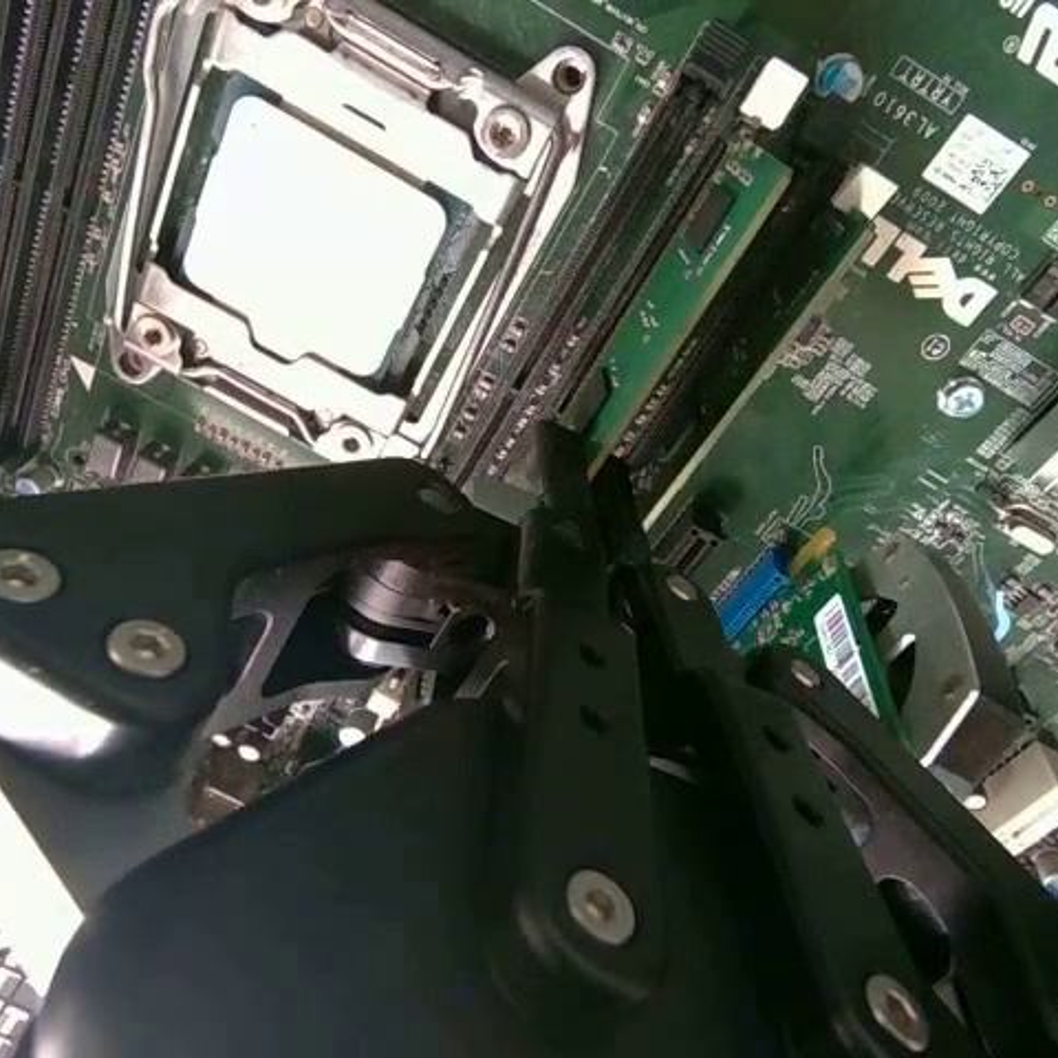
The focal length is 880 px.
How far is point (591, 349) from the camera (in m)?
0.17
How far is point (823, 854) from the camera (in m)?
0.08
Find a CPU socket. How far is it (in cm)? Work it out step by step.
Pixel: (349, 192)
Opposite edges: (134, 182), (530, 270)
Size in the image = sqrt((530 - 134)^2 + (270 - 182)^2) = 406 px
True size: about 7.8 cm
Distance from the camera = focal length * true size / size in the image = 880 * 7.8 / 406 = 16.9 cm
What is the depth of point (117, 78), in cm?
15.9
